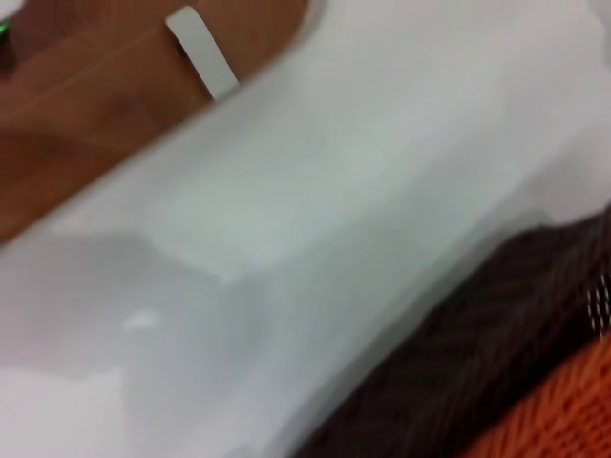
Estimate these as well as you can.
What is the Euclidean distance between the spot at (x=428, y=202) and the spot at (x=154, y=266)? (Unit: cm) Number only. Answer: 15.9
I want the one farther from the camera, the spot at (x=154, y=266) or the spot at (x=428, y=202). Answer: spot at (x=428, y=202)
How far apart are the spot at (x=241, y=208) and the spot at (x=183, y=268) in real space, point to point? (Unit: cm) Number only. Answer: 3.7
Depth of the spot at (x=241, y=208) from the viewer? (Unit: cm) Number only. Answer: 25.7
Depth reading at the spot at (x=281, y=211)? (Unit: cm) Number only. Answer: 26.9
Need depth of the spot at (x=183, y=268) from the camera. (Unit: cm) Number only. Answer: 24.4
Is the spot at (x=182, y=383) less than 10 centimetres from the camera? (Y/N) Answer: N
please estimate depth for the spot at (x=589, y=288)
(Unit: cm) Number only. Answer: 26.9
